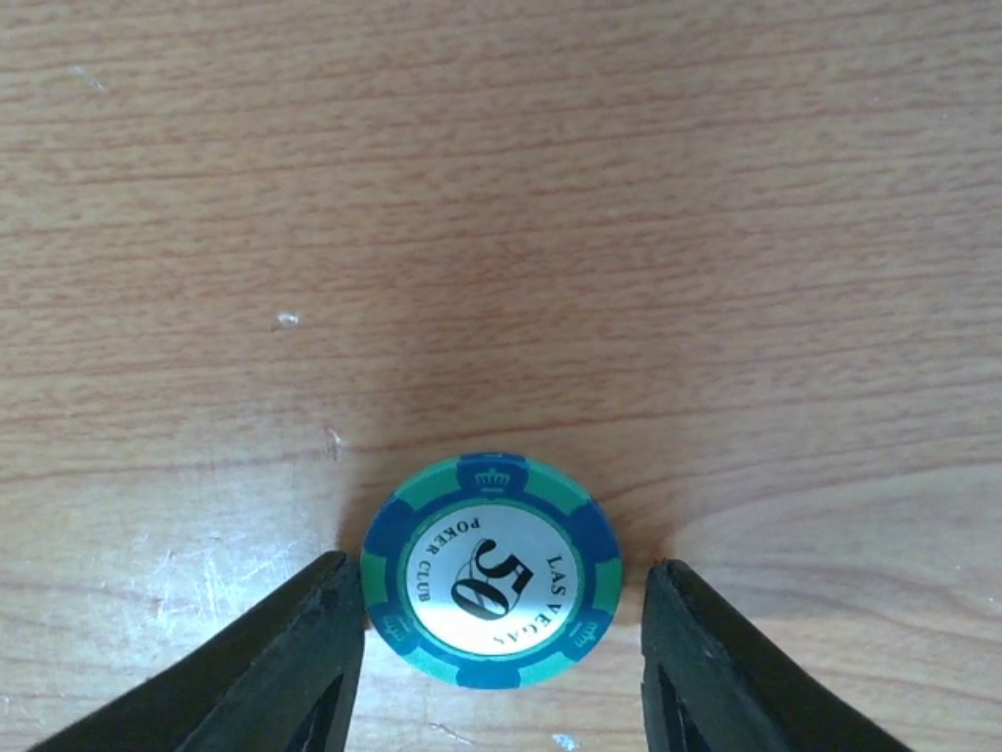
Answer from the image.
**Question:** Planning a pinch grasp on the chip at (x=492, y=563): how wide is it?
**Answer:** 3.9 centimeters

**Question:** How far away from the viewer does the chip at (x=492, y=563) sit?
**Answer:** 9.0 centimeters

